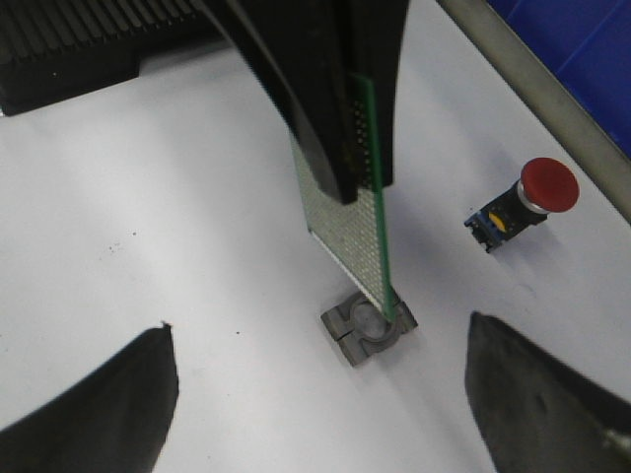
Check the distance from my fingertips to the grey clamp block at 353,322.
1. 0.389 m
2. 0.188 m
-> 2
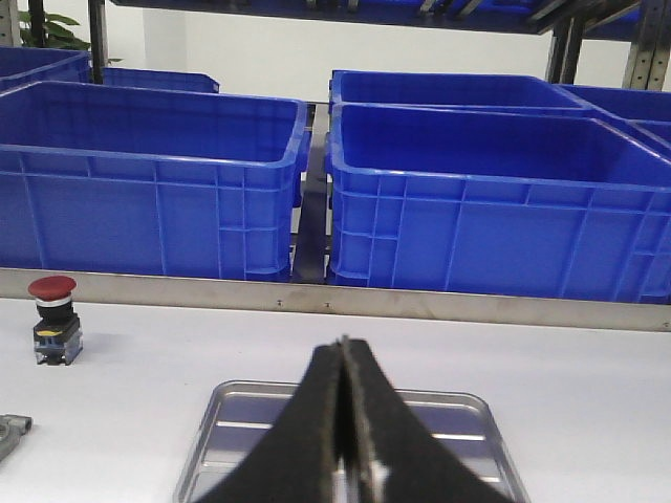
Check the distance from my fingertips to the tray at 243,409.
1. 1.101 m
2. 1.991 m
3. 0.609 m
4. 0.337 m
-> 4
